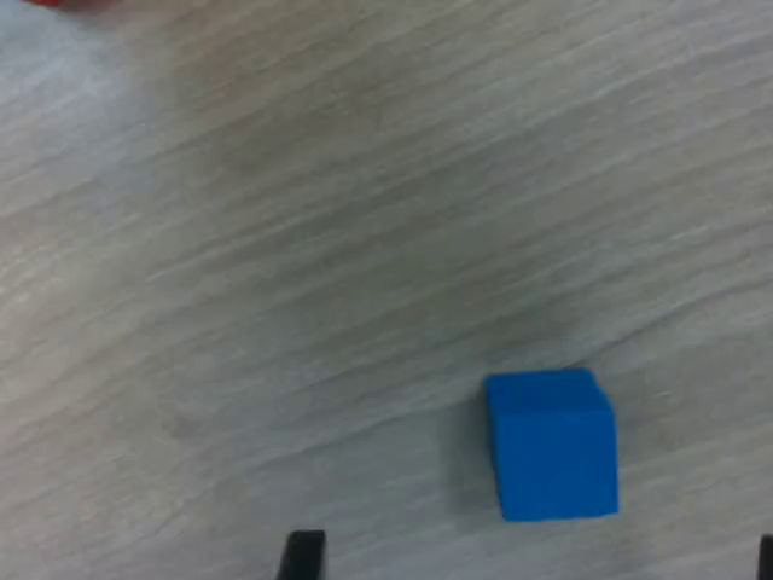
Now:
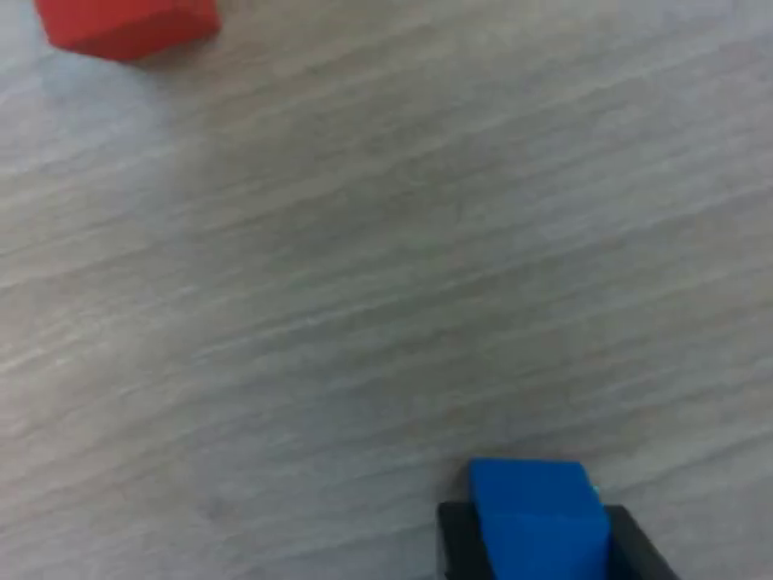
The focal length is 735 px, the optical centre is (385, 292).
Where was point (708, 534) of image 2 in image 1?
[642, 408]
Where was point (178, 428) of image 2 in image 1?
[137, 353]
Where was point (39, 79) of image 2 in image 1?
out of view
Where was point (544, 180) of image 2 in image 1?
[454, 82]
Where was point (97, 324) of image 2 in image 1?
[50, 259]
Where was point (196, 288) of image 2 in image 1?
[140, 216]
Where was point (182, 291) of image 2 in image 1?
[127, 220]
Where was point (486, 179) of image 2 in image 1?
[400, 85]
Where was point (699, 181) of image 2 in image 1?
[598, 69]
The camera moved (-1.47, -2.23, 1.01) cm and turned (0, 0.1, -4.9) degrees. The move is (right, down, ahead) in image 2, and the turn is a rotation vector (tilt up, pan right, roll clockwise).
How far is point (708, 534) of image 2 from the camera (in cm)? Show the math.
Same point in image 1: (642, 408)
Lens distortion: small
Corrected for the turn = (642, 408) rotated by (0, -0.1, 4.9) degrees = (630, 429)
Disparity in y = 429 - 534 = -105 px
Pixels from centre = 429 - 292 = 137 px
Depth = (focal length × move down - pixels from centre × move ahead) / disparity = (735 × (-2.23) - 137 × 1.01) / (-105) = (-1639.05 - 138.37) / (-105) = -1777.42 / (-105) = 16.9 cm
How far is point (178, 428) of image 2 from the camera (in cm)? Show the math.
Same point in image 1: (137, 353)
Lens distortion: small
Corrected for the turn = (137, 353) rotated by (0, -0.1, 4.9) degrees = (131, 332)
Disparity in y = 332 - 428 = -96 px
Pixels from centre = 332 - 292 = 40 px
Depth = (focal length × move down - pixels from centre × move ahead) / disparity = (735 × (-2.23) - 40 × 1.01) / (-96) = (-1639.05 - 40.4) / (-96) = -1679.45 / (-96) = 17.5 cm
